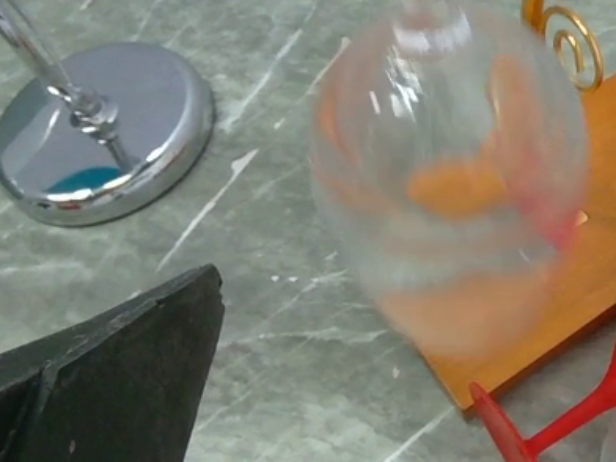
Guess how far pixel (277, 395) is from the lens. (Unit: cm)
around 37.4 centimeters
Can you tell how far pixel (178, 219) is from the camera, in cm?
around 45.3 centimeters
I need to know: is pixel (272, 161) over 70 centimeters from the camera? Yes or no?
no
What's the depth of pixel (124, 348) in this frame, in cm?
around 11.4 centimeters
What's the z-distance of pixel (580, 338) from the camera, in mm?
around 334 millimeters
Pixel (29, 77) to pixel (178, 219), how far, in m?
around 0.198 meters
